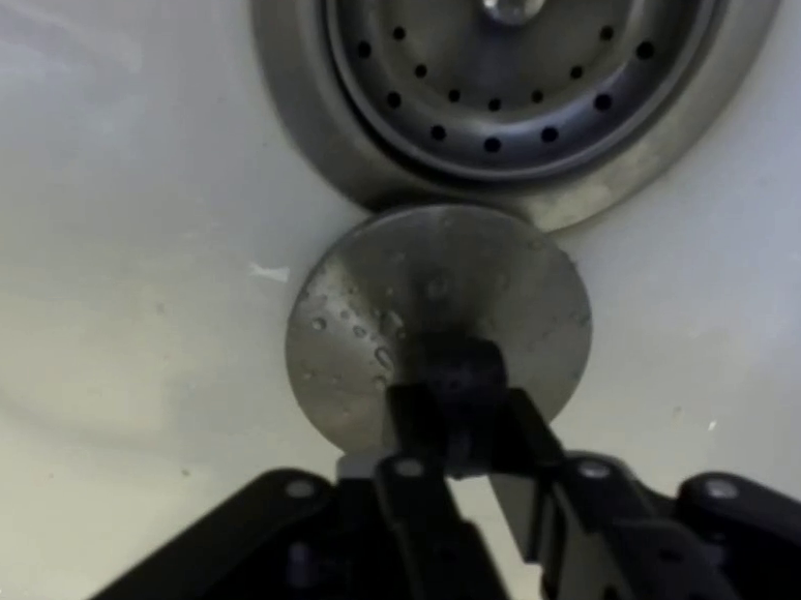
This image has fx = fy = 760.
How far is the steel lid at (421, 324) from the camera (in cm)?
18.5
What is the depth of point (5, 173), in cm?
17.1
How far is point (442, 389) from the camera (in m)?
0.162
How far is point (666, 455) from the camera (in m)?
0.228
